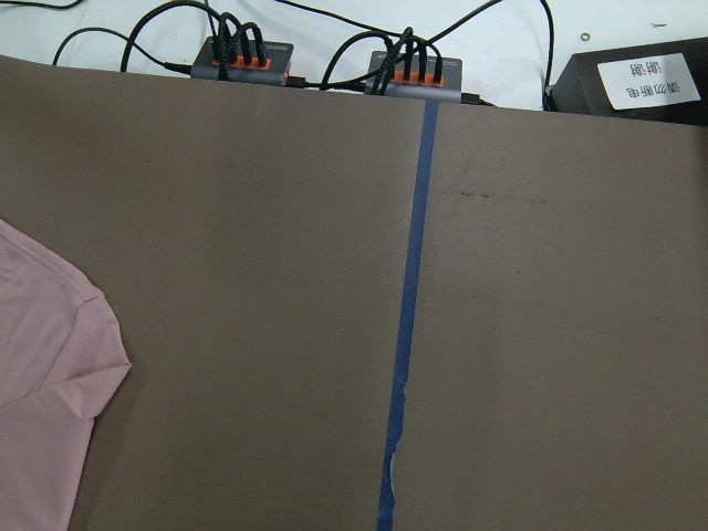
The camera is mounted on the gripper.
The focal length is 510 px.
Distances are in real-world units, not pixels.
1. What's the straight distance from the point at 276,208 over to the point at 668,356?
29.9 cm
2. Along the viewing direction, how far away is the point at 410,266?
37.4 cm
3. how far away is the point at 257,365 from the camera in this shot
35.6 cm
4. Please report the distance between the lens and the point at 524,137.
40.2 cm
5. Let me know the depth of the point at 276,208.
38.9 cm
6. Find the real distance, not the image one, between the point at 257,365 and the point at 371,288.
9.7 cm
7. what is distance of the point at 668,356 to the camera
35.2 cm
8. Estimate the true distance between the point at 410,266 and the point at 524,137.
13.9 cm
